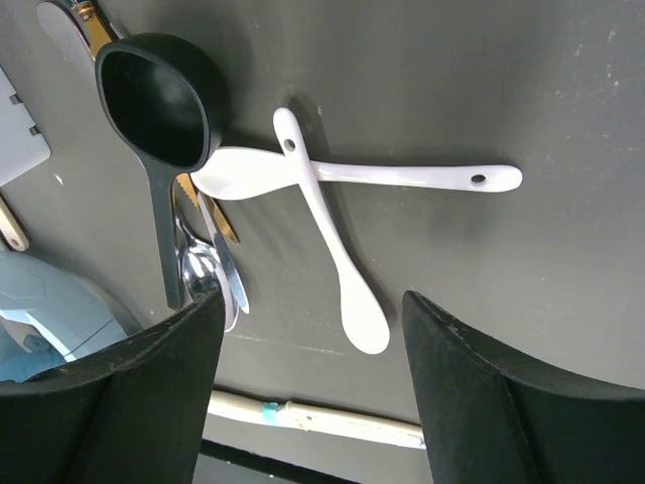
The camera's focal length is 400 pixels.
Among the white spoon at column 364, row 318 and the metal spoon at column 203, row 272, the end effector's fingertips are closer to the white spoon.
